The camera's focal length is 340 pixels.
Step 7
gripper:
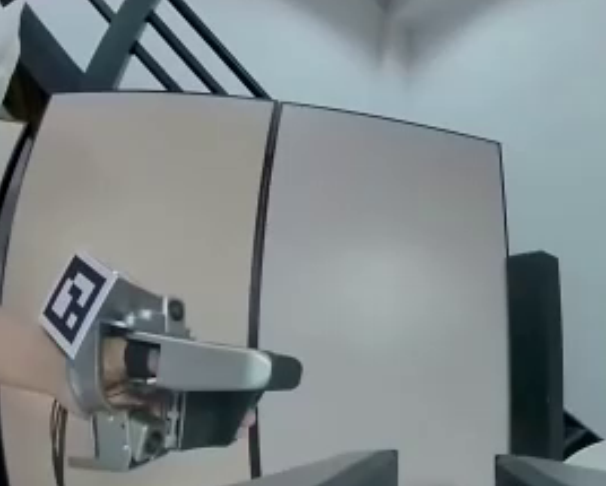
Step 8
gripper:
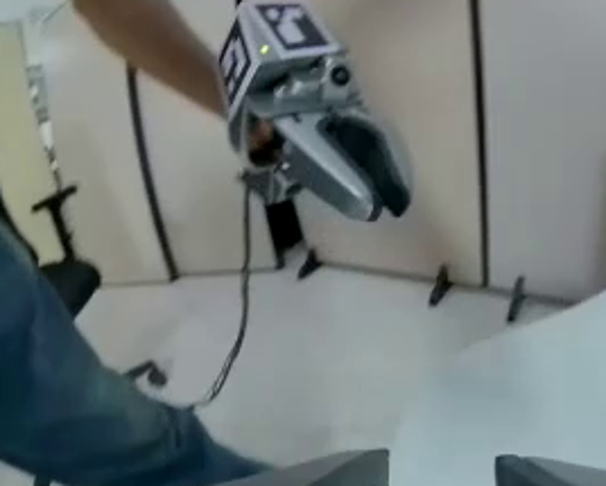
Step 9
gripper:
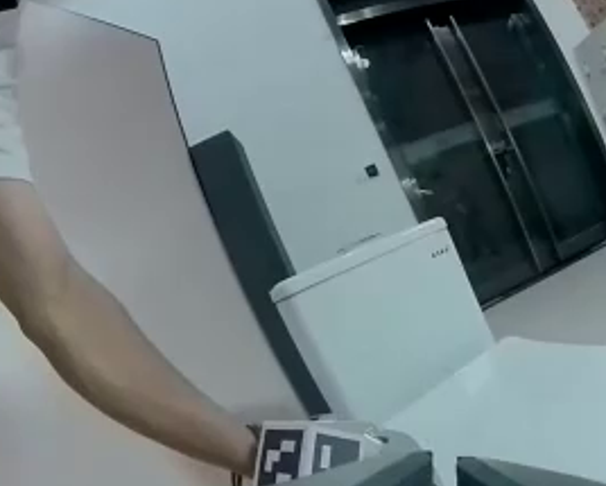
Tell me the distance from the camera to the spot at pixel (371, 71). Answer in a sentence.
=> The distance from the camera to the spot at pixel (371, 71) is 274.0 cm.
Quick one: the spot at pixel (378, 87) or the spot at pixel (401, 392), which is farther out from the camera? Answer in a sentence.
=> From the camera's viewpoint, the farther of the spot at pixel (401, 392) and the spot at pixel (378, 87) is the spot at pixel (378, 87).
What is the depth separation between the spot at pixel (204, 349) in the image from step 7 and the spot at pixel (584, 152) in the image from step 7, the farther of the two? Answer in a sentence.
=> From the viewpoint, the spot at pixel (584, 152) in the image from step 7 is farther than the spot at pixel (204, 349) in the image from step 7 by approximately 175.8 cm.
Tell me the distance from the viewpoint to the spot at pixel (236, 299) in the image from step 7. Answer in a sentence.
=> In camera coordinates, the spot at pixel (236, 299) in the image from step 7 has a depth of 109.4 cm.
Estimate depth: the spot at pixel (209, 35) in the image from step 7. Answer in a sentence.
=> From where the picture was taken, the spot at pixel (209, 35) in the image from step 7 is about 190.4 cm away.
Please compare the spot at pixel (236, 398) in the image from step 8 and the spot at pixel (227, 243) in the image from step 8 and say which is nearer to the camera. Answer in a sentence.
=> Between the spot at pixel (227, 243) in the image from step 8 and the spot at pixel (236, 398) in the image from step 8, the nearer to the camera turns out to be the spot at pixel (236, 398) in the image from step 8.
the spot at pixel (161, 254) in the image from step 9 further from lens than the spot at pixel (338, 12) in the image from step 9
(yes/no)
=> No
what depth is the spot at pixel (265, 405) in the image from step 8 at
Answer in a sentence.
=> The camera sees the spot at pixel (265, 405) in the image from step 8 at a depth of 95.5 cm.
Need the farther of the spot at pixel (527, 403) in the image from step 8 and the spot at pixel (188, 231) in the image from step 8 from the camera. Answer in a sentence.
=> Out of the spot at pixel (527, 403) in the image from step 8 and the spot at pixel (188, 231) in the image from step 8, the one further from the camera is the spot at pixel (188, 231) in the image from step 8.
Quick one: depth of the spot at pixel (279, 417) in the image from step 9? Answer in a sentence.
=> The spot at pixel (279, 417) in the image from step 9 sits 104.6 cm from the camera.
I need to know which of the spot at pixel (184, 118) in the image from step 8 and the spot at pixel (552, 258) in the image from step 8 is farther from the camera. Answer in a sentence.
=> Depth comparison of the spot at pixel (184, 118) in the image from step 8 and the spot at pixel (552, 258) in the image from step 8: the farther is the spot at pixel (184, 118) in the image from step 8.
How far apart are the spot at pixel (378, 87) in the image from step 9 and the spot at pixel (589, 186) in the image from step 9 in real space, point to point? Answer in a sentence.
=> Between the spot at pixel (378, 87) in the image from step 9 and the spot at pixel (589, 186) in the image from step 9, the distance is 211.2 cm.
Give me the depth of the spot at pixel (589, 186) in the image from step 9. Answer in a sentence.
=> The range from the camera to the spot at pixel (589, 186) in the image from step 9 is 238.3 cm.
